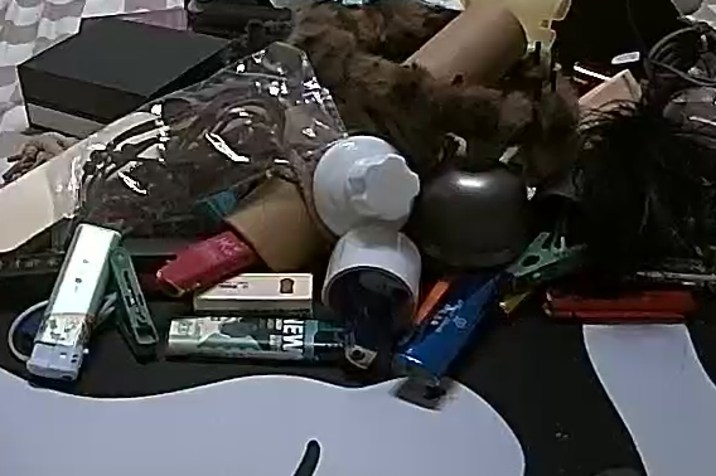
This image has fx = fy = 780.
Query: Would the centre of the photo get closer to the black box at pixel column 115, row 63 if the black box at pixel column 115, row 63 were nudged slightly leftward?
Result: no
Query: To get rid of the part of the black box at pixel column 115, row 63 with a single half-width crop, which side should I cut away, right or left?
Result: left
